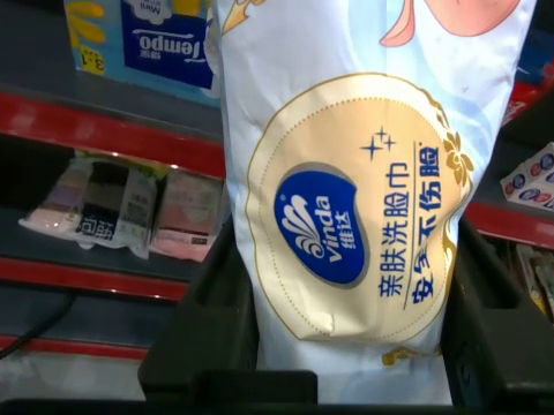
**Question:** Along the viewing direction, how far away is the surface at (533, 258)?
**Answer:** 97.7 centimeters

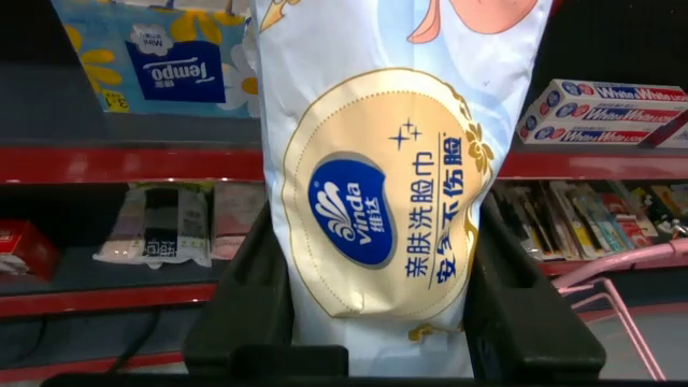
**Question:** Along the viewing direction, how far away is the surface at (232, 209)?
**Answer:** 78.0 centimeters

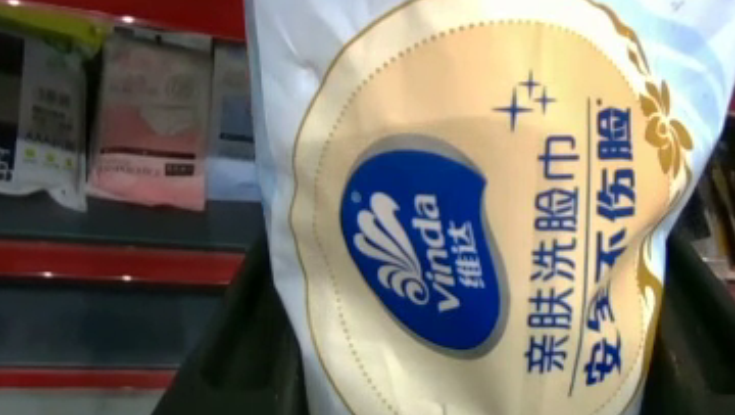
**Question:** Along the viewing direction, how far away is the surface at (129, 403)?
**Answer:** 104.9 centimeters

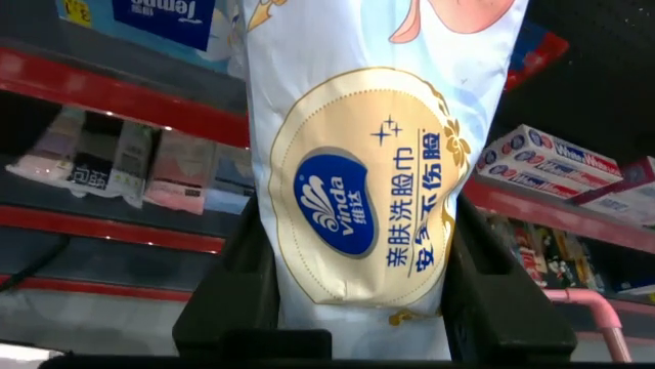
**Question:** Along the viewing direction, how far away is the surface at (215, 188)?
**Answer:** 70.4 centimeters

